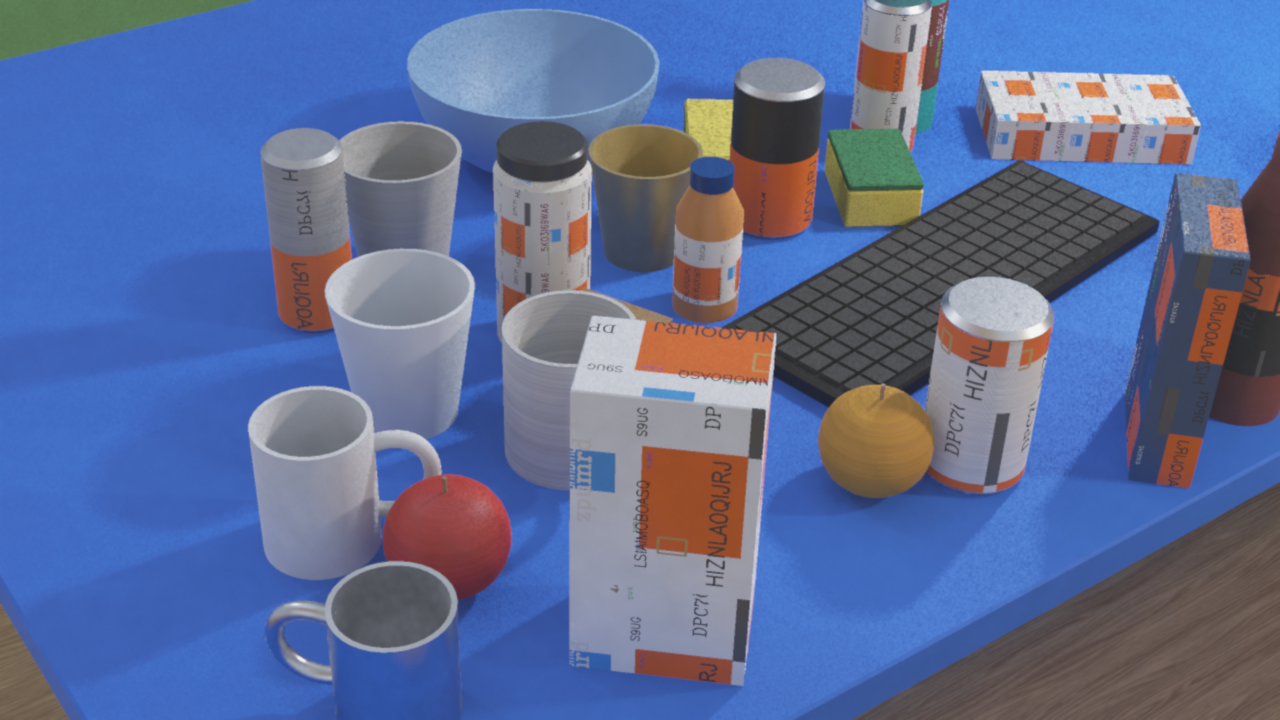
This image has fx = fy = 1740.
1. Which object, the point at [1016, 264] or the cup seen at [403, 357], has more distance to the camera?
The point at [1016, 264]
2. Which object, the mug seen at [382, 621] or the point at [1241, 534], has more distance to the camera?
The point at [1241, 534]
3. Which object, the point at [1042, 63] or the point at [563, 565], has more distance to the camera?
The point at [1042, 63]
4. Which object, the point at [982, 661] or the box seen at [1185, 328], has more distance to the camera?
The point at [982, 661]
5. Which object, the point at [334, 365] or the point at [342, 431], has more distance to the camera?
The point at [334, 365]
6. how far apart the box seen at [1185, 328] and the point at [334, 365]
No need to be exact. Say it as you would aloud.
Fifty-four centimetres
7. What's the distance between the cup seen at [403, 357] and the mug seen at [382, 621]? No need to be exact. Say it as you would aloud.
Nineteen centimetres
